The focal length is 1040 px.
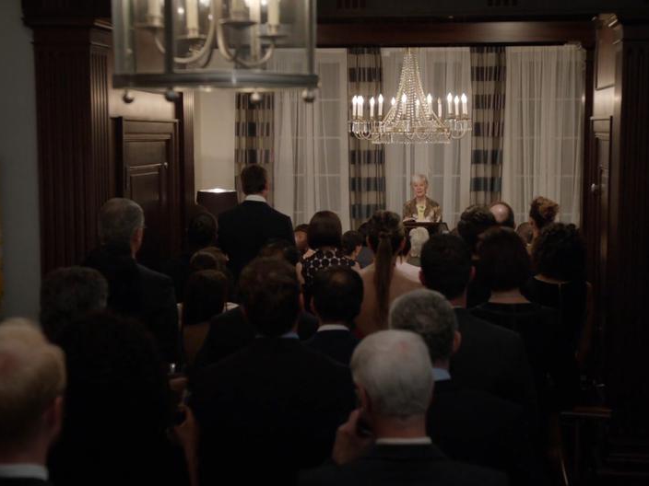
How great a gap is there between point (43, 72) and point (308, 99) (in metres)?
2.79

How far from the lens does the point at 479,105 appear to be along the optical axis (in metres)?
10.8

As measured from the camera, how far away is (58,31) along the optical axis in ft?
16.8

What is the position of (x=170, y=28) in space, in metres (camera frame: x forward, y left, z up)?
(2.60, 0.38, 0.54)

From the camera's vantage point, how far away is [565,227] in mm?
4559

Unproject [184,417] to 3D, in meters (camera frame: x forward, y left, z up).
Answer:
(2.97, 0.40, -0.50)

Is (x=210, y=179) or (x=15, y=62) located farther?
(x=210, y=179)

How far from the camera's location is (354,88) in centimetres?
1087

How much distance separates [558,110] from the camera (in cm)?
1066

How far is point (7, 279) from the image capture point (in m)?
5.33

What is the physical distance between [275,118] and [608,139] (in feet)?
20.4

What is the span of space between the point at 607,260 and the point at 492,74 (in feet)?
19.7

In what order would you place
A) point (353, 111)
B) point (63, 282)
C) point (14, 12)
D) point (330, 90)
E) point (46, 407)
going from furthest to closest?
point (330, 90) > point (353, 111) > point (14, 12) > point (63, 282) > point (46, 407)

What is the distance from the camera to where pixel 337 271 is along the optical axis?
11.2ft

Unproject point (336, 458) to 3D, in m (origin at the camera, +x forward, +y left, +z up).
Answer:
(2.49, -0.03, -0.52)

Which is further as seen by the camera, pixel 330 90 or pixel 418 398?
pixel 330 90

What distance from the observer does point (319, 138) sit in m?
11.1

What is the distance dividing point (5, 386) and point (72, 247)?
10.9 feet

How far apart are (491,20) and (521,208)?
19.7 ft

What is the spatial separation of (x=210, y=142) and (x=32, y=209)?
5882mm

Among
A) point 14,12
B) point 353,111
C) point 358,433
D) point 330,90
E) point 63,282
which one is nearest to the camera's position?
point 358,433

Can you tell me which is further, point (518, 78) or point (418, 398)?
point (518, 78)

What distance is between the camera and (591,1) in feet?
15.7
